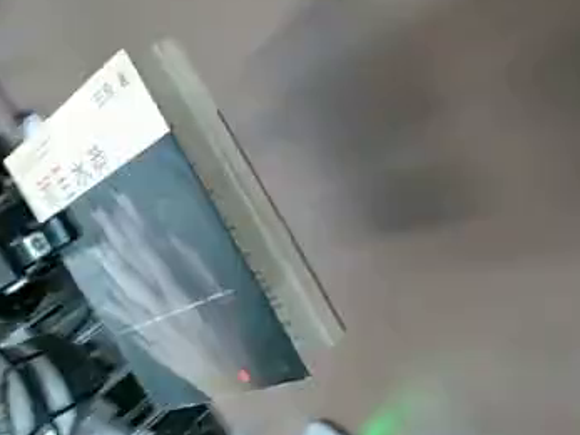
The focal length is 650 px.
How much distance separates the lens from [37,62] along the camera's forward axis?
118.0 centimetres

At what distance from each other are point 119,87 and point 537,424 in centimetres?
59.3

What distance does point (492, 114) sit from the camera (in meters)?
0.52

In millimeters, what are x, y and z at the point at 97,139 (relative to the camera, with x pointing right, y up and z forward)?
(-104, 42, 358)

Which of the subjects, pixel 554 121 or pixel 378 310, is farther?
pixel 378 310

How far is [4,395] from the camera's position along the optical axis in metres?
0.57

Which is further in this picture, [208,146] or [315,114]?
[315,114]

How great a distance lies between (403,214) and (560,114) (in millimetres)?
226

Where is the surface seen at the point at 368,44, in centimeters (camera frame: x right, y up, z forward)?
(6.8, 14.8, 57.0)

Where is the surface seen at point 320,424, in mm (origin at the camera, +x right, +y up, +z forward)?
(57, -389, 1190)

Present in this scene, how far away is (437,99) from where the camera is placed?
0.55 meters

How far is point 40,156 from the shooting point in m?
0.40

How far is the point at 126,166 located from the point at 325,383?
0.81m

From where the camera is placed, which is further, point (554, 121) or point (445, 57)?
point (445, 57)

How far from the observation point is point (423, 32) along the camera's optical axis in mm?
520

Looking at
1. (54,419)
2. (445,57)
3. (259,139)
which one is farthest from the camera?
(259,139)

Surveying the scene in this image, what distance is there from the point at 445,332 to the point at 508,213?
0.725ft

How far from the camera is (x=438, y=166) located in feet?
1.94

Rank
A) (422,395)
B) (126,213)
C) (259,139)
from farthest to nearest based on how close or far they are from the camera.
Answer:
(422,395) > (259,139) > (126,213)

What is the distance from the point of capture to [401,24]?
0.53m

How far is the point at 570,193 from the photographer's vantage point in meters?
0.50

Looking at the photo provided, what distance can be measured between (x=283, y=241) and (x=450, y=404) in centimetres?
55.9

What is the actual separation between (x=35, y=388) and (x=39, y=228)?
241mm
